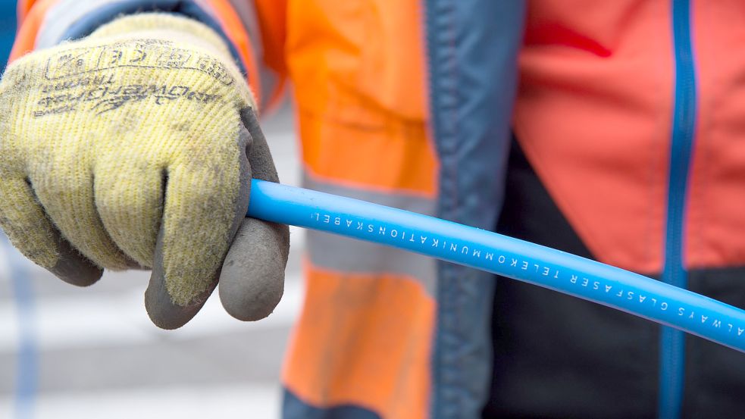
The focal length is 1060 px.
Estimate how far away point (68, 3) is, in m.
0.480
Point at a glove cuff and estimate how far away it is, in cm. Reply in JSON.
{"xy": [173, 34], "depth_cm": 44.9}
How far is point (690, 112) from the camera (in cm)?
44.9
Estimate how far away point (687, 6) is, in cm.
45.4
